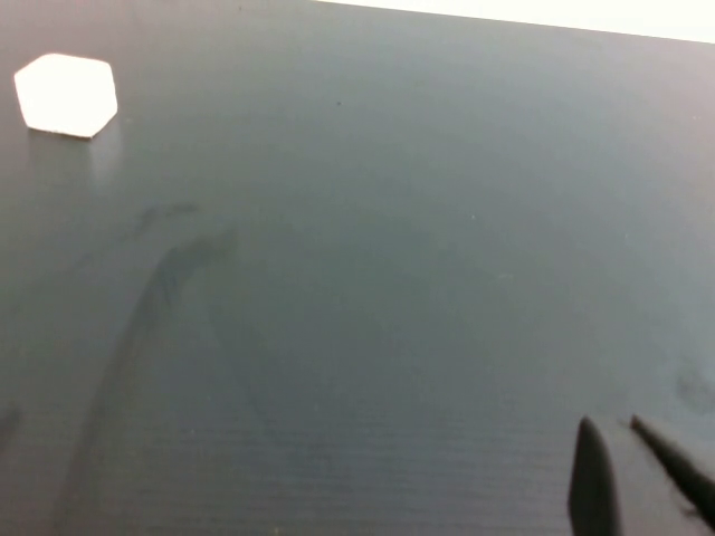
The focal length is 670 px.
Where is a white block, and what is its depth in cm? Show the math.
Location: (65, 92)
Endpoints: (59, 133), (71, 56)
Apparent size = sqrt((71 - 59)^2 + (133 - 56)^2) = 78 px
Actual size ≈ 3.3 cm
Depth = focal length * actual size / apparent size = 670 * 3.3 / 78 = 28.3 cm
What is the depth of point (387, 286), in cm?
23.7
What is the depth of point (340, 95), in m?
0.338
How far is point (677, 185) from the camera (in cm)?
30.9
